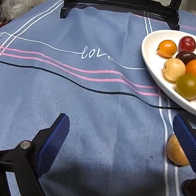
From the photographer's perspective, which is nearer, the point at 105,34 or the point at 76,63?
the point at 76,63

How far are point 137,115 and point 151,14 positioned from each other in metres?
0.437

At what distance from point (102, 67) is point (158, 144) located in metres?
0.140

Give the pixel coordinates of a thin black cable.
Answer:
(70, 80)

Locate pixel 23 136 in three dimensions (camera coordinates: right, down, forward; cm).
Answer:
(-8.8, 4.7, 15.6)

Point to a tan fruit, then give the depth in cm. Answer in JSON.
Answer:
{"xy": [173, 150], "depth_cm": 13.9}

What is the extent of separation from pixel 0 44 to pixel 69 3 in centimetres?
24.3

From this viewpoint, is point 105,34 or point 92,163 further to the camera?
point 105,34

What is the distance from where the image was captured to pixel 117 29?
31.6 cm

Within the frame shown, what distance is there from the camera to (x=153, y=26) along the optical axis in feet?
1.245

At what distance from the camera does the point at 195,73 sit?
19.3cm

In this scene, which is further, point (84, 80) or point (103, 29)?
point (103, 29)

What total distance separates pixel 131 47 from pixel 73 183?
0.253 m

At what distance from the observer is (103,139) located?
0.161 metres

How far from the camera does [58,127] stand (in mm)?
101

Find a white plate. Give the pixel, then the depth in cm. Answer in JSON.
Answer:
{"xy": [193, 110], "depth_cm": 16.1}

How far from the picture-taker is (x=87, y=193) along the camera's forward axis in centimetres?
12.4

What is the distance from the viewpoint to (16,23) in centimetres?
29.4

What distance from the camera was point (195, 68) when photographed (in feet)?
0.638

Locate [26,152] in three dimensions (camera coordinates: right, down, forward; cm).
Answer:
(-4.1, 3.2, 7.3)
